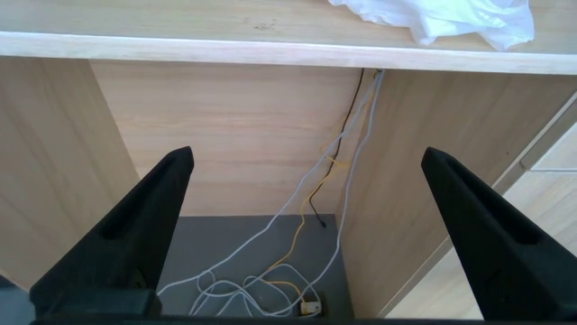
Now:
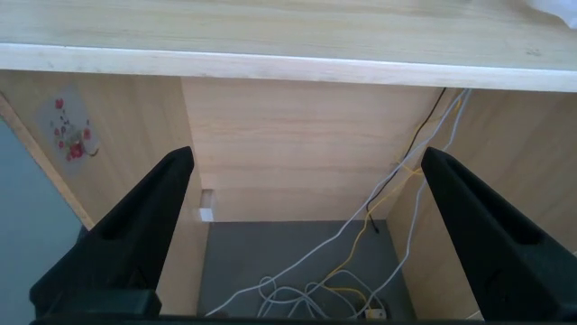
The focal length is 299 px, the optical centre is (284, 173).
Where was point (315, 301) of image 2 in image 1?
[251, 295]
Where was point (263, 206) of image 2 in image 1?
[206, 200]
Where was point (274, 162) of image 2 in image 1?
[206, 156]
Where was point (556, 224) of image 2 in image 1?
[435, 211]
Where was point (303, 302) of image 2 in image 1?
[239, 296]
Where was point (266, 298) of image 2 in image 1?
[202, 291]
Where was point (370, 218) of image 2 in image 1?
[315, 212]
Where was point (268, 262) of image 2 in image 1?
[209, 255]
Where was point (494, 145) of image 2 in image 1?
[397, 135]
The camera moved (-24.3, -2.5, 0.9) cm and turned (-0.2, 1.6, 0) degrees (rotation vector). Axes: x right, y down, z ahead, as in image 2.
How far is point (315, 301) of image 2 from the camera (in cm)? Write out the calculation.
In image 1: (251, 295)
Lens distortion: small
Corrected for the turn = (251, 295) rotated by (0.2, -1.6, 0) degrees = (243, 294)
Shift in x = 243 - 315 = -72 px
Pixels from centre = 243 - 284 = -41 px
Depth = (focal length · move right - pixels from centre · move ahead) / shift = (299 · (-24.3) - (-41) · 0.9) / (-72) = (-7265.7 - (-36.9)) / (-72) = -7228.8 / (-72) = 100.4 cm
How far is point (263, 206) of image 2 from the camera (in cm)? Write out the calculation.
In image 1: (206, 200)
Lens distortion: small
Corrected for the turn = (206, 200) rotated by (0.2, -1.6, 0) degrees = (197, 199)
Shift in x = 197 - 263 = -66 px
Pixels from centre = 197 - 284 = -87 px
Depth = (focal length · move right - pixels from centre · move ahead) / shift = (299 · (-24.3) - (-87) · 0.9) / (-66) = (-7265.7 - (-78.3)) / (-66) = -7187.4 / (-66) = 108.9 cm
